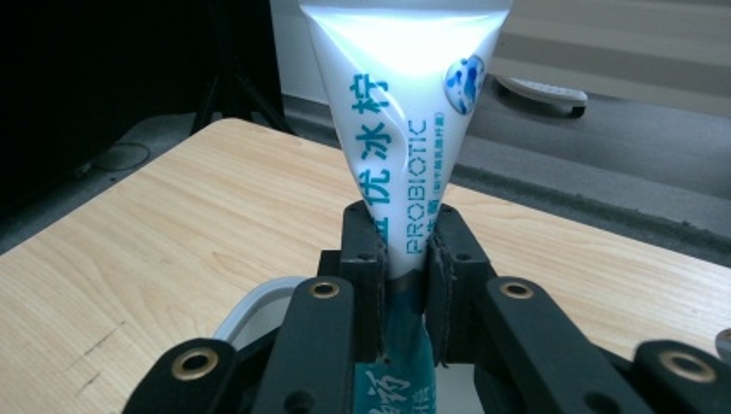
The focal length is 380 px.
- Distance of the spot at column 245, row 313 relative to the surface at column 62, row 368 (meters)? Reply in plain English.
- distance from the surface at column 62, row 368 to the spot at column 245, row 313 is roughly 0.192 metres
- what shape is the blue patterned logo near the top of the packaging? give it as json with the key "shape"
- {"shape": "round"}
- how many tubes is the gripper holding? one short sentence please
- the gripper is holding one tube.
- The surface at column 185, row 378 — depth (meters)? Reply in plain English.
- The range from the camera to the surface at column 185, row 378 is 0.054 metres.
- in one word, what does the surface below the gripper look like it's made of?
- wood
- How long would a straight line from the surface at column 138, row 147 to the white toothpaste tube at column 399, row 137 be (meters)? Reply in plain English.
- Going straight from the surface at column 138, row 147 to the white toothpaste tube at column 399, row 137 covers 1.754 metres.
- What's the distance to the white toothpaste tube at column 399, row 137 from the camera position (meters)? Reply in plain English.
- The white toothpaste tube at column 399, row 137 lies at roughly 0.080 metres from the camera.
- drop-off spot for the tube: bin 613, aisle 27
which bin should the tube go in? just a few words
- bin 613
